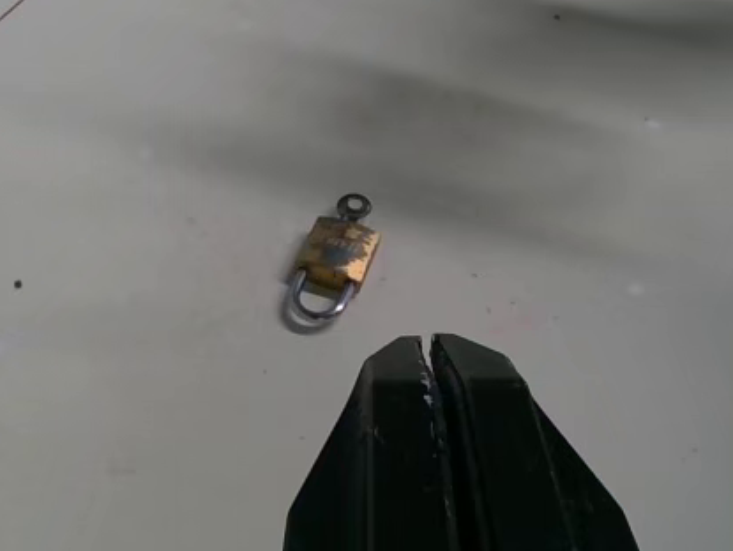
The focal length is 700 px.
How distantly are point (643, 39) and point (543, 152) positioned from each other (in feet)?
0.360

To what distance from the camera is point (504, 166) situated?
26.9 cm

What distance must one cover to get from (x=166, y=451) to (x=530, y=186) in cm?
16.2

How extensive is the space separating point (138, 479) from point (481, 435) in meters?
0.136

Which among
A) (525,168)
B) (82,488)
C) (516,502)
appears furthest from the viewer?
(525,168)

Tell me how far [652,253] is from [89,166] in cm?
20.3

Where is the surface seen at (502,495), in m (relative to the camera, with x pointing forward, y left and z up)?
(0.064, -0.013, -0.020)

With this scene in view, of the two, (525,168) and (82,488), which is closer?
(82,488)

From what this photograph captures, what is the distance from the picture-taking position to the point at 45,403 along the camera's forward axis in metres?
0.190

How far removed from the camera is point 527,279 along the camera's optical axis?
235 mm

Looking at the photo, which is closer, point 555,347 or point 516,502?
point 516,502

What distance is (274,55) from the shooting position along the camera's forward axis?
299mm

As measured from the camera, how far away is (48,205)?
0.770 feet

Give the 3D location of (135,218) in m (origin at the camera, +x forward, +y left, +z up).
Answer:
(0.235, 0.078, 0.019)

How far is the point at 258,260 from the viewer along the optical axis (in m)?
0.229

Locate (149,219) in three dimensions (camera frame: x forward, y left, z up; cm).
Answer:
(23.5, 7.3, 1.9)

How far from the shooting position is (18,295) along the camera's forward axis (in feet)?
0.693

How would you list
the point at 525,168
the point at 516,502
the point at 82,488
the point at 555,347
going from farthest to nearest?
the point at 525,168 → the point at 555,347 → the point at 82,488 → the point at 516,502

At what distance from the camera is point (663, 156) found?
284 mm

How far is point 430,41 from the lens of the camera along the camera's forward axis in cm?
31.7

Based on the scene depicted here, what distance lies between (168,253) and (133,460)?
7.2 cm

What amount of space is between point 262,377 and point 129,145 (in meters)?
0.110

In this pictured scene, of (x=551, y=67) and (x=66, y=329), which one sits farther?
(x=551, y=67)
